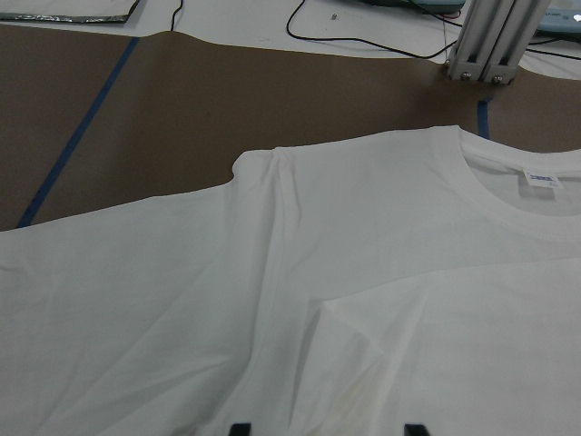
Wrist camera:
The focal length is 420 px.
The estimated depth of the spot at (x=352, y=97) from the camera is 45.0 cm.
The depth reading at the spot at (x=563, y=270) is 33.4 cm.
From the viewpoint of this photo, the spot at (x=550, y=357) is 29.5 cm away.
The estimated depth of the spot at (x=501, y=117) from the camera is 43.2 cm.
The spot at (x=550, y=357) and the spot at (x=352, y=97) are 29.9 cm apart.
